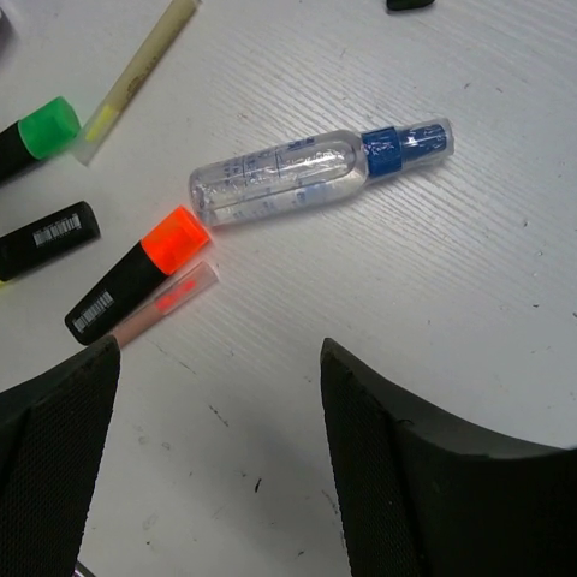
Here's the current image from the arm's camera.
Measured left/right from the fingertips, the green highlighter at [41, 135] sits 5 inches to the left.
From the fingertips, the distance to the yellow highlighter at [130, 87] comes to 8 inches.
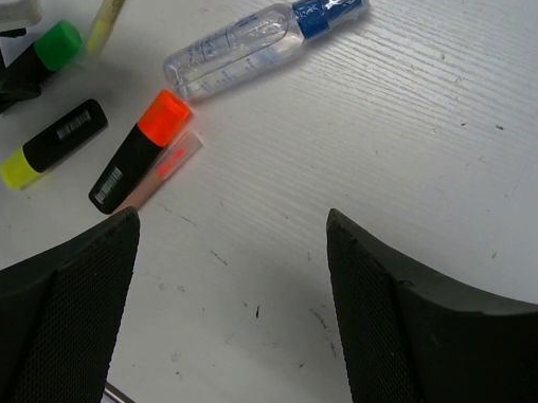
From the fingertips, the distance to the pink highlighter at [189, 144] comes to 6 inches.
